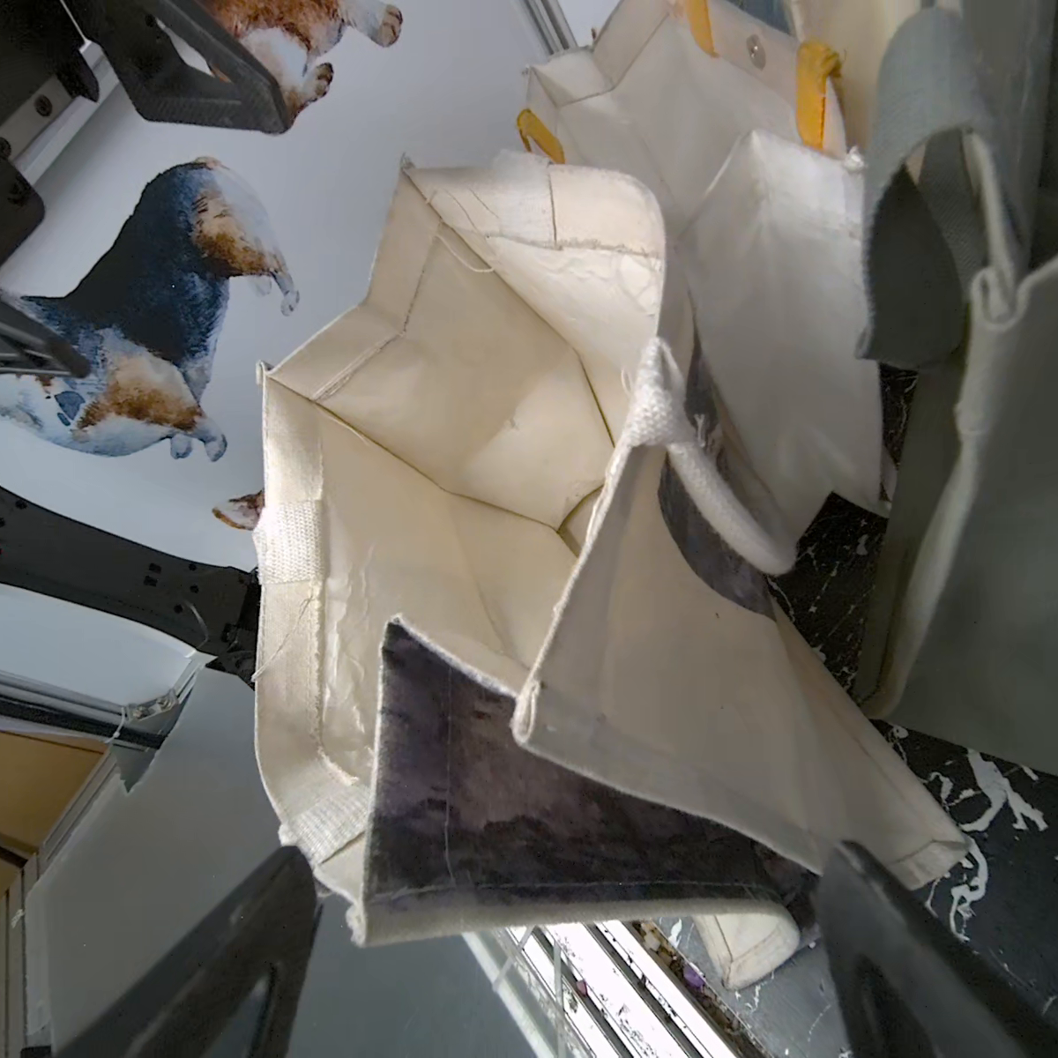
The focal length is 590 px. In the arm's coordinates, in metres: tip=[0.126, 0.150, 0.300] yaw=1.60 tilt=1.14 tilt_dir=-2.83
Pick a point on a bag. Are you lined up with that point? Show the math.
Bag: at (584, 740)
Spot straight below the gripper: (878, 945)
Gap right in the picture: about -0.017 m
Gap up in the picture: about 0.030 m
Picture right, in the arm's axes = (cos(yaw), sin(yaw)) = (cos(1.60), sin(1.60)) = (-0.029, 1.000)
Picture up, in the arm's axes = (-sin(yaw), cos(yaw)) = (-1.000, -0.029)
Move = gap right * picture right + gap up * picture up = -0.017 * (-0.029, 1.000) + 0.030 * (-1.000, -0.029) = (-0.030, -0.018) m
New position = tip + move = (0.126, 0.150) + (-0.030, -0.018) = (0.096, 0.132) m
Distance to move = sqrt((-0.030)^2 + (-0.018)^2) = 0.035 m
Lined up (within 0.02 m)? 0.035 >= 0.02, so no
